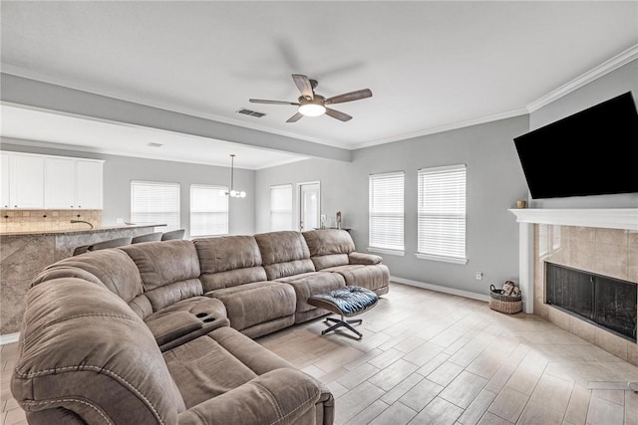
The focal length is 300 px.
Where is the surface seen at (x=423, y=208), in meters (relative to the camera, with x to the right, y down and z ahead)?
(1.80, -0.07, 5.17)

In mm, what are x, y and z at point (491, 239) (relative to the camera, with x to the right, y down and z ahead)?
(2517, 392, 4363)

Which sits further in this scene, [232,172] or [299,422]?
[232,172]

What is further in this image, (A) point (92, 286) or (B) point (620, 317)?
(B) point (620, 317)

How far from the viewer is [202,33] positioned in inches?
92.8

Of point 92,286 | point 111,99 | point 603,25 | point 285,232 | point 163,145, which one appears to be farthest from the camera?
point 163,145

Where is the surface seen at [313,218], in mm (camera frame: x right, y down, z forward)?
(-134, 146, 7344)

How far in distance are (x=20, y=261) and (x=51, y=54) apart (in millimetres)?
2093

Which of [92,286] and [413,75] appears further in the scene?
[413,75]

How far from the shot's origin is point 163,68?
9.60ft

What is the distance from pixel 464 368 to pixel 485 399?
0.41m

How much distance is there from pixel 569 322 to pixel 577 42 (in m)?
2.85

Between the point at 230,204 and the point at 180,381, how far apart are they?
7396mm

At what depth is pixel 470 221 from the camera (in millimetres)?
4590

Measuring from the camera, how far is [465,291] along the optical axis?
4.67m

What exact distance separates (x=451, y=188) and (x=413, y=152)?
3.08ft

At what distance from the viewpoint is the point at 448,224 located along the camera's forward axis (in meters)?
4.86

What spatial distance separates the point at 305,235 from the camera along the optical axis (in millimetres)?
4789

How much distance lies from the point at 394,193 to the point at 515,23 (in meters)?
3.55

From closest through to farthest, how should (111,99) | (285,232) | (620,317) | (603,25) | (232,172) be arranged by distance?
(603,25), (620,317), (111,99), (285,232), (232,172)

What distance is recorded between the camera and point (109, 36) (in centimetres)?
238

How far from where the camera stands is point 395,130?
516cm

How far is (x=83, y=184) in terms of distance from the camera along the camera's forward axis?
605 cm
